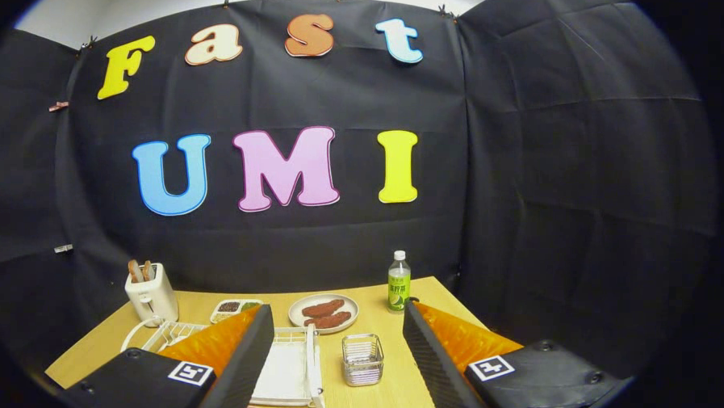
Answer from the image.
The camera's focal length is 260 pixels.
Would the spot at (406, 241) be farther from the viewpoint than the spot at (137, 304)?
Yes.
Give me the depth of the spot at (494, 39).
0.811 m.
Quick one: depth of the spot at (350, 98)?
0.882 m.
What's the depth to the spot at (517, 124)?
0.838 m.
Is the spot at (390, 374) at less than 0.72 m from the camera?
Yes.
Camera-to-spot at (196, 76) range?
0.699 m.
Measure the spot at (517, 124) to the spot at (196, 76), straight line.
1.202 m.
